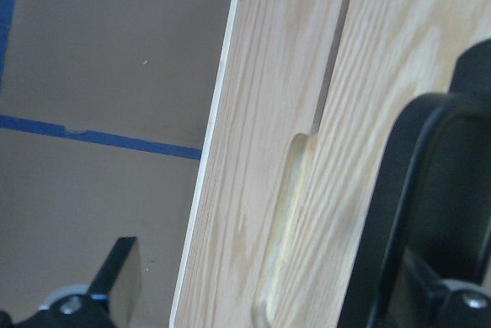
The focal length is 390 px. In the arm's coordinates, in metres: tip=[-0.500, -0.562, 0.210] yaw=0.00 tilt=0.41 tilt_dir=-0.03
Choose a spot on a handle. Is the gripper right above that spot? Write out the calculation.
Handle: pixel (280, 243)
Going straight down, the gripper lands at: (152, 151)
Gap right in the image ≈ 0.043 m
Gap up in the image ≈ -0.029 m
Image right, in the arm's axes = (cos(yaw), sin(yaw)) = (cos(0.00), sin(0.00)) = (1.000, 0.000)
Image up, in the arm's axes = (-sin(yaw), cos(yaw)) = (0.000, 1.000)
Move = gap right × image right + gap up × image up = 0.043 × (1.000, 0.000) + (-0.029) × (0.000, 1.000) = (0.043, -0.029) m
Goal = tip + move = (-0.500, -0.562) + (0.043, -0.029) = (-0.457, -0.591) m
Distance to move = √(0.043² + (-0.029)²) = 0.052 m
Lined up (within 0.02 m)? 0.052 ≥ 0.02, so no
